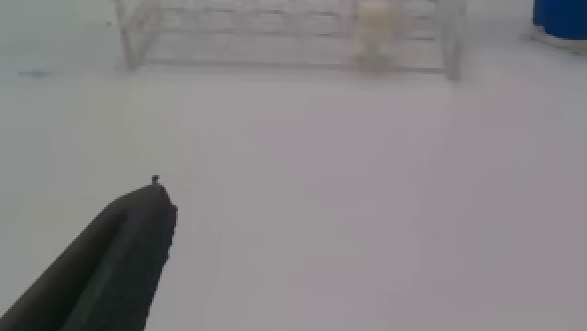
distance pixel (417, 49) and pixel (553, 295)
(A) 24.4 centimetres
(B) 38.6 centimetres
(A)
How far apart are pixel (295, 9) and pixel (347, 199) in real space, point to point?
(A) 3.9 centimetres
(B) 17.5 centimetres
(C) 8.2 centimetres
(B)
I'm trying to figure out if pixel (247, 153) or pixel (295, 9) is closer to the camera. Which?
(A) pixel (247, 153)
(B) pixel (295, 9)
(A)
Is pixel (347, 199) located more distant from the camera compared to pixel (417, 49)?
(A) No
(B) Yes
(A)
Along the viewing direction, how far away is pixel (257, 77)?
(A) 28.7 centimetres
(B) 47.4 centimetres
(B)
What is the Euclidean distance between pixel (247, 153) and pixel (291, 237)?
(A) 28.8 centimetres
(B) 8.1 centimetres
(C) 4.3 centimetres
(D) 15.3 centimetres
(B)
